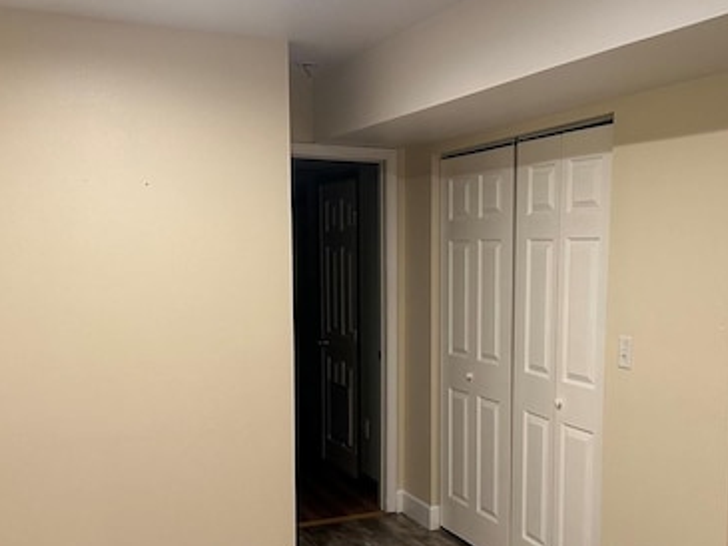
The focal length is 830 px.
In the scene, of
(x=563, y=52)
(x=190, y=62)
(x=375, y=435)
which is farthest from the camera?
(x=375, y=435)

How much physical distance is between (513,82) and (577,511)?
176cm

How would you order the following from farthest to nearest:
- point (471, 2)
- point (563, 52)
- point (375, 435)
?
1. point (375, 435)
2. point (471, 2)
3. point (563, 52)

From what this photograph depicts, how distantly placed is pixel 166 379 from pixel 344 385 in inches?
84.8

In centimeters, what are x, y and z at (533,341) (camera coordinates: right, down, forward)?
(77, 31, 368)

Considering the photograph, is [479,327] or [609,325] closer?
[609,325]

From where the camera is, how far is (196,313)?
362 cm

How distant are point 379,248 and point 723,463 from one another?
2.66m

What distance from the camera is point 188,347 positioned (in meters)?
3.61

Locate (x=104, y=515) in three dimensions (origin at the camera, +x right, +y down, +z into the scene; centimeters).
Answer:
(-108, 102, 351)

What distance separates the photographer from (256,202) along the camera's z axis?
3717mm

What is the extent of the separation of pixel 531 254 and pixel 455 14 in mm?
1089

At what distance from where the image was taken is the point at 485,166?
4.06m

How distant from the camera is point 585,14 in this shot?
8.11 ft

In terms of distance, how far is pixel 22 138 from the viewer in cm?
340

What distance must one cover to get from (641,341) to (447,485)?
6.19ft

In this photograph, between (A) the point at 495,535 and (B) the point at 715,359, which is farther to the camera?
(A) the point at 495,535

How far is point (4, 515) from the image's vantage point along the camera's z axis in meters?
3.38

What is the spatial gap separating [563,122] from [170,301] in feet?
5.90

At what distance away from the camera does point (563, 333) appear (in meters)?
3.46

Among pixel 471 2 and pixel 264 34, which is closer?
pixel 471 2

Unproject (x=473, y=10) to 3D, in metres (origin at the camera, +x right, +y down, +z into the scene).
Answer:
(0.40, -0.93, 3.04)

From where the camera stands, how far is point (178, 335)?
11.8ft
